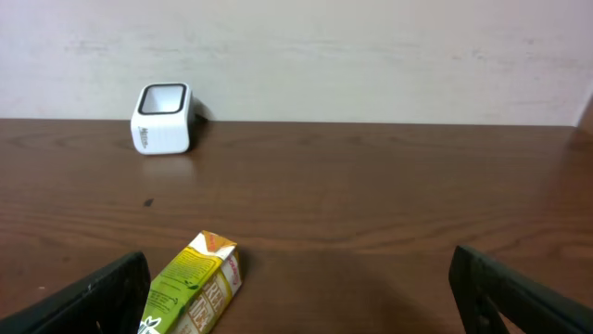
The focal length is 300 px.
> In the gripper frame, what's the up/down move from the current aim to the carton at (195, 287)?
95 mm down
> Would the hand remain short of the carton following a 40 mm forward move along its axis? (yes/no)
yes
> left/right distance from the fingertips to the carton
70 mm to the left
